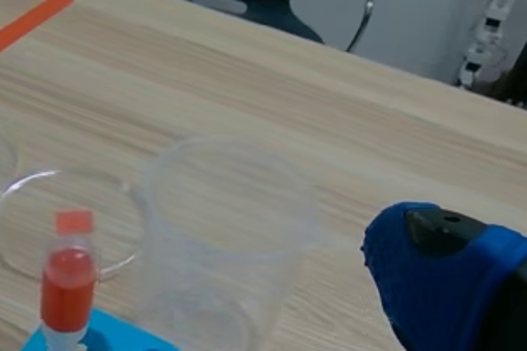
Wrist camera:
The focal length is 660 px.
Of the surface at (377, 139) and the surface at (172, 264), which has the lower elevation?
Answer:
surface at (377, 139)
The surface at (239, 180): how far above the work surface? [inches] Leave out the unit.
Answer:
3.3
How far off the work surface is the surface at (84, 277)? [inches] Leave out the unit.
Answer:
6.1
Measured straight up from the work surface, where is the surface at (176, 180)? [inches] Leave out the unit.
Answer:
3.2
